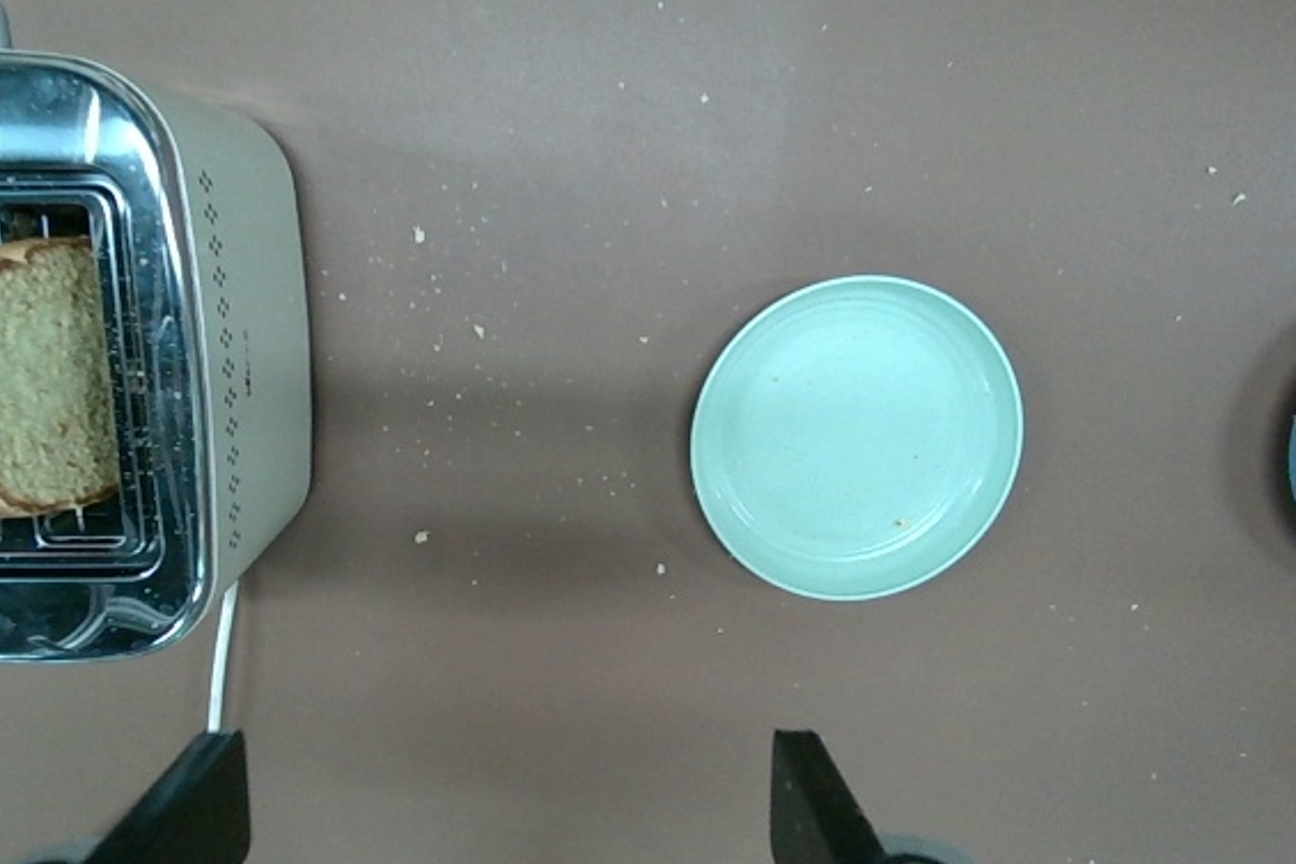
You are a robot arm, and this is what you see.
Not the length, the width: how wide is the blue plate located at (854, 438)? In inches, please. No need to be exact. 8
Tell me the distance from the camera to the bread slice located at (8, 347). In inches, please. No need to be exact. 13
